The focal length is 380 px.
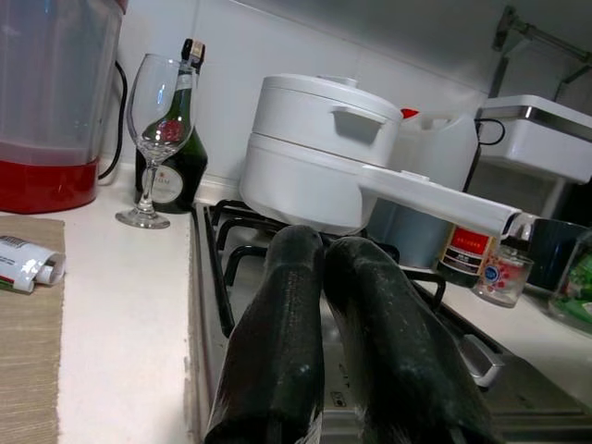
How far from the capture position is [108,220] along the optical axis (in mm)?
444

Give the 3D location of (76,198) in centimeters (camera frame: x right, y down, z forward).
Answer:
(-26.0, -2.4, 44.9)

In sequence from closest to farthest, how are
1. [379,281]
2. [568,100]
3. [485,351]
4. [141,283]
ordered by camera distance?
[379,281], [485,351], [141,283], [568,100]

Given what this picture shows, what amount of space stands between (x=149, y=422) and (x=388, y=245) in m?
0.37

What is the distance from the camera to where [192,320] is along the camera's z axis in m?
0.27

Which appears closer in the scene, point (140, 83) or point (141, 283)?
point (141, 283)

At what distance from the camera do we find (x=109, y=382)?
19.3cm

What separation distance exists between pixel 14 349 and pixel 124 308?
0.243ft

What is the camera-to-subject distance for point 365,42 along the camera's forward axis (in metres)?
0.66

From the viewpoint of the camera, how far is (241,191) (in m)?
0.49

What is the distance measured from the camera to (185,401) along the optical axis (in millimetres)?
193

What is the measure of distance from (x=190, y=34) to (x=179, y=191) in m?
0.26

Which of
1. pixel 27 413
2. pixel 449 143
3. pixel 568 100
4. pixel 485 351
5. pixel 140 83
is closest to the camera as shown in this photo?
pixel 27 413

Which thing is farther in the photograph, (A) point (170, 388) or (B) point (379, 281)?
(A) point (170, 388)

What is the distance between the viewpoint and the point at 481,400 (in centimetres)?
6.1

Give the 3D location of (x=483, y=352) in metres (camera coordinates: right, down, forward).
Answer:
(0.125, 0.087, 0.237)

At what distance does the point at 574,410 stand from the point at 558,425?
0.04 meters

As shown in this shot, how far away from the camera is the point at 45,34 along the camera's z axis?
35.9 cm

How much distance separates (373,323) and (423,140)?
1.772ft

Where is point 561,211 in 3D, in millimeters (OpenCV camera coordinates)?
(612, -16, 825)

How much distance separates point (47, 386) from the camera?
0.18m

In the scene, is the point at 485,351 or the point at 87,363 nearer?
the point at 87,363

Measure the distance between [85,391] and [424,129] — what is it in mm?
544
